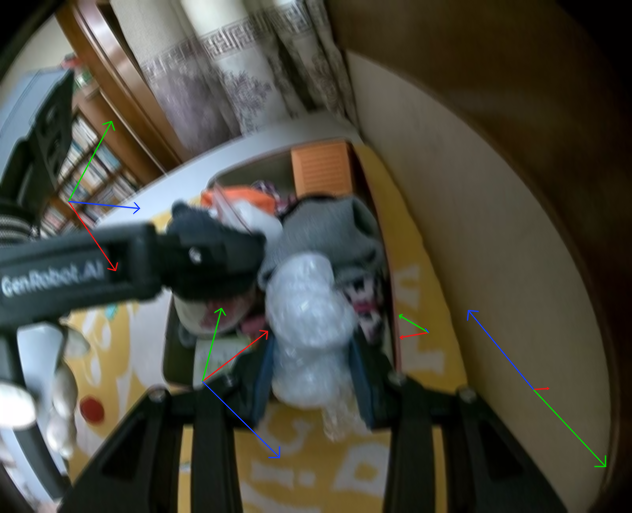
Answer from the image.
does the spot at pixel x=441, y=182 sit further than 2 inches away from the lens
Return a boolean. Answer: True
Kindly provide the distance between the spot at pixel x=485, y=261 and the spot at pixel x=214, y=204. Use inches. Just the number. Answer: 7.4
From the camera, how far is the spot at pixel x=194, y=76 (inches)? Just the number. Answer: 13.9
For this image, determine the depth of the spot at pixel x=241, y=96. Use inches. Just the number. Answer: 13.1
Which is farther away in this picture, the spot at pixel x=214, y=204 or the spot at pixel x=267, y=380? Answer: spot at pixel x=214, y=204
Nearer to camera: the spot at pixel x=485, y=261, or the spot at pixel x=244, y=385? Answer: spot at pixel x=244, y=385
